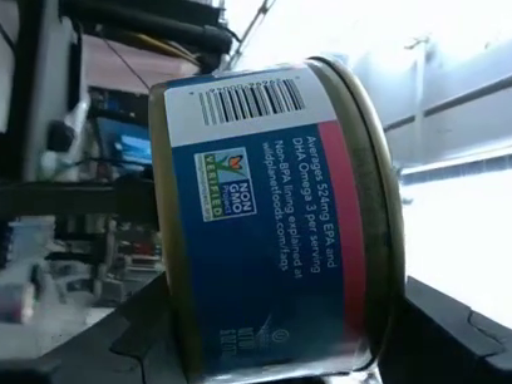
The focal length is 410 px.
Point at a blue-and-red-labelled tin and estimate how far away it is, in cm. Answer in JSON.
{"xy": [267, 213], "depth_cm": 7.8}
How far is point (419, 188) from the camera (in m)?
2.753
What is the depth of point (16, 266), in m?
0.963
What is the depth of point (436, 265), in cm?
249.5
